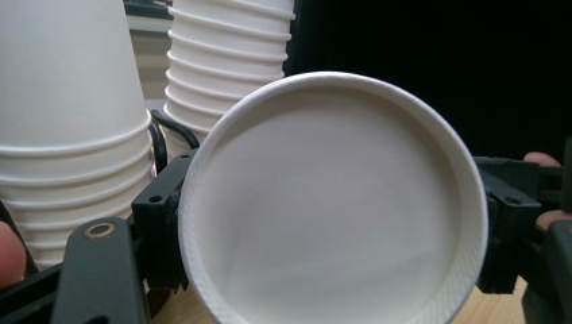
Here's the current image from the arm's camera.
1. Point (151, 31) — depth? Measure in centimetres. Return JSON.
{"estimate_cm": 146.5}
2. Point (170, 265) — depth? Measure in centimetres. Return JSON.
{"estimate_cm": 7.6}
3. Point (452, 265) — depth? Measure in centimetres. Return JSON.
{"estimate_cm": 7.5}
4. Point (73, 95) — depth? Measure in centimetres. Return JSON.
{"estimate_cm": 13.0}
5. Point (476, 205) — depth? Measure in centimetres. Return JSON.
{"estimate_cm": 7.1}
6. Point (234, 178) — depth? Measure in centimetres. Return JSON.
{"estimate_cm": 7.4}
